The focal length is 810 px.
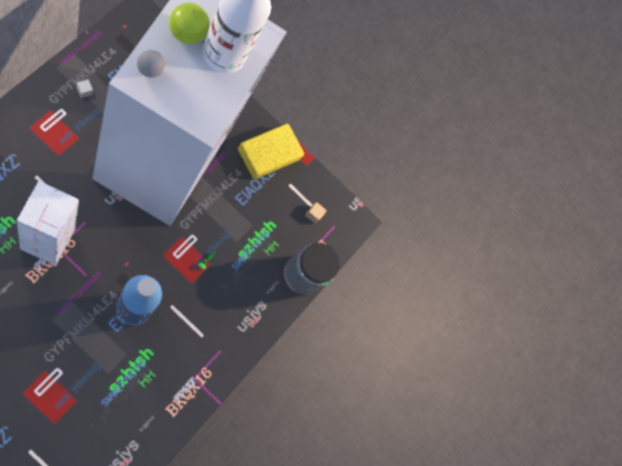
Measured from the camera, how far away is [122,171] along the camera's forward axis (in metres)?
1.434

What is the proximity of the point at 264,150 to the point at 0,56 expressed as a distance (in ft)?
2.252

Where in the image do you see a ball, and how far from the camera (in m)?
(150, 63), 1.138 m

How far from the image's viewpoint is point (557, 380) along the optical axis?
96.38 inches

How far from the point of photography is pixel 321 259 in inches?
60.02

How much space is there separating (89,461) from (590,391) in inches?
63.79

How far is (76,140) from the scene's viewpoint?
1559 millimetres

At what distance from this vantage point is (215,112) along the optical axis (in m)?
1.191

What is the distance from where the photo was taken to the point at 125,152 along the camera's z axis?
53.23 inches

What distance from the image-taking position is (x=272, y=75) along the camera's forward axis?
241.9cm

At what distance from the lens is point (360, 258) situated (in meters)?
2.353

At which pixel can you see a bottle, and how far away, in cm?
(237, 22), 107.6 cm

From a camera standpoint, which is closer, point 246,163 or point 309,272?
point 309,272

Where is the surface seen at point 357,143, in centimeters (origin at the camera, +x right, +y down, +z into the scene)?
(14.1, -27.0, 244.8)

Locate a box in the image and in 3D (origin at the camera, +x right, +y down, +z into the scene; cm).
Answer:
[46,223], at (-42.9, -1.6, 130.7)

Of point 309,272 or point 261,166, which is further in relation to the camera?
point 261,166

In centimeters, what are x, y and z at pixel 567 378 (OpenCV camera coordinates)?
(76.9, 43.6, 246.0)

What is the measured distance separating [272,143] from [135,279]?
43.6cm

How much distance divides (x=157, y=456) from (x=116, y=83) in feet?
2.255
